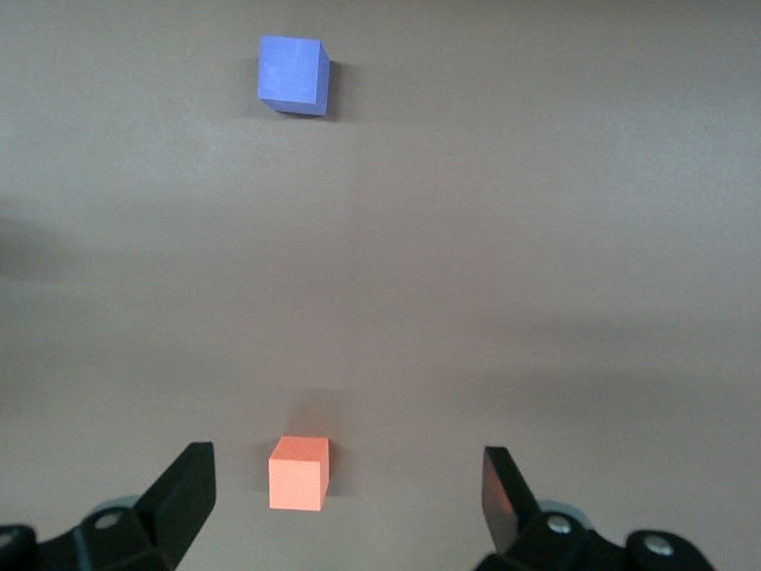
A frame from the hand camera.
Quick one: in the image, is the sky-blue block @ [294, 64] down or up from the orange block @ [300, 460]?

up

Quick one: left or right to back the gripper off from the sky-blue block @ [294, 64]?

right

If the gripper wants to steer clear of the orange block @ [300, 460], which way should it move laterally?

right

